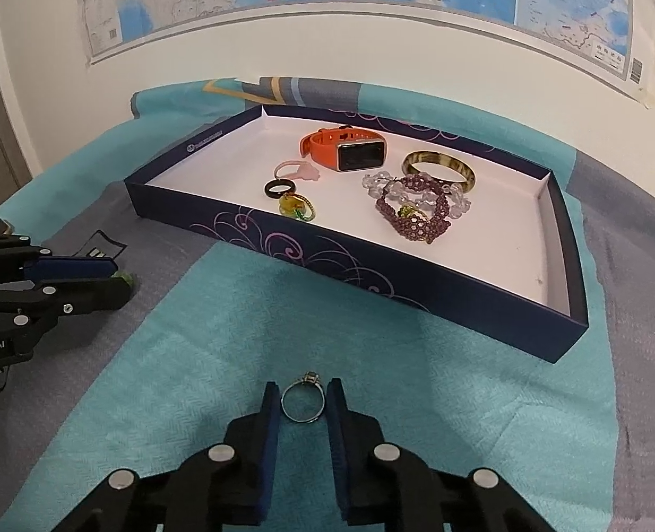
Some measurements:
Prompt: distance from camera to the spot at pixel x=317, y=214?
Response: 8 inches

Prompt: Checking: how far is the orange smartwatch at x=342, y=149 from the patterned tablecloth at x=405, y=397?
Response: 7 inches

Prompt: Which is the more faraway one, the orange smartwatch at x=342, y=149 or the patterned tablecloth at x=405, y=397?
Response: The orange smartwatch

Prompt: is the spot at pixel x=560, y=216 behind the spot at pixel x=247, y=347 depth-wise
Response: Yes

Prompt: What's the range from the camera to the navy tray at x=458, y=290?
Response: 5 inches

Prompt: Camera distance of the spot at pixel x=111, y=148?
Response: 14 inches

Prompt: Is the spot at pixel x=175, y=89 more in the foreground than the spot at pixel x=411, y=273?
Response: No

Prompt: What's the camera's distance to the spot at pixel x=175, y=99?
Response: 18 inches

